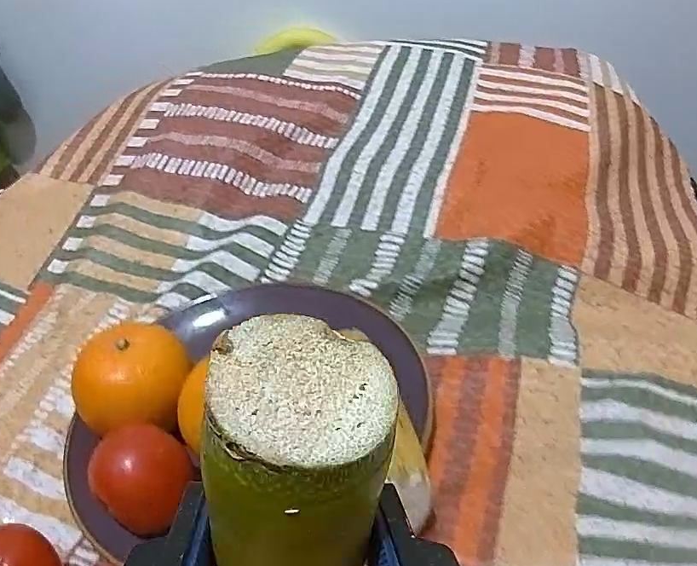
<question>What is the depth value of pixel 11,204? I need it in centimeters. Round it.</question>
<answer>43 cm</answer>
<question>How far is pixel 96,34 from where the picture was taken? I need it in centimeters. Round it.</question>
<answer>121 cm</answer>
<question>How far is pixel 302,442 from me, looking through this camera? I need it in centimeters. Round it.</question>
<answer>8 cm</answer>
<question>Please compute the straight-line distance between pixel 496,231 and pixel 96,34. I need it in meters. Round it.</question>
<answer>1.32 m</answer>
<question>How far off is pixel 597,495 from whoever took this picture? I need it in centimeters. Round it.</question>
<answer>20 cm</answer>
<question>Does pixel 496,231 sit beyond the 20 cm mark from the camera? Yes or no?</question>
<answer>Yes</answer>
